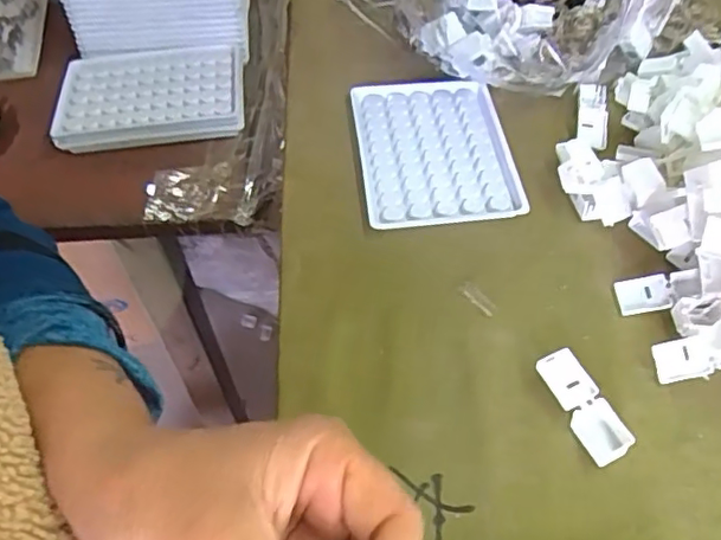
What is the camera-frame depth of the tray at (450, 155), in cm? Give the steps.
Edge pixels: (358, 155), (511, 155)
Actual size parallel to the image plane ≈ 9.8 cm
Apparent size = 511 - 358 = 153 px
Focal length ≈ 660 px
Distance from the camera = focal length * actual size / apparent size = 660 * 9.8 / 153 = 42.3 cm
